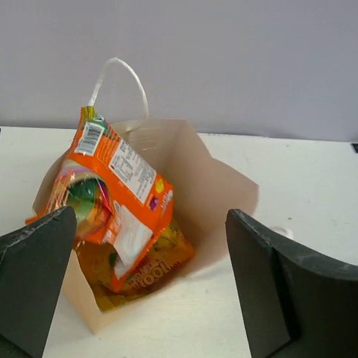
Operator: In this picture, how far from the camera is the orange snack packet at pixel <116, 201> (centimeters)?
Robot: 26.6 centimeters
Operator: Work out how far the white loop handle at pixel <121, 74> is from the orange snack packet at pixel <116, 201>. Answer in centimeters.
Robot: 33.3 centimeters
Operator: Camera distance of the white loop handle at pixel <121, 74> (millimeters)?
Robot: 522 millimeters
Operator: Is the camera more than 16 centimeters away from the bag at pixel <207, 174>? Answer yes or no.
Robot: yes
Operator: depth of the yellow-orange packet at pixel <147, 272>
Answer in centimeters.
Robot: 39.1 centimeters
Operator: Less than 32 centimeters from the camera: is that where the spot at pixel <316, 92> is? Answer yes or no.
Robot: no
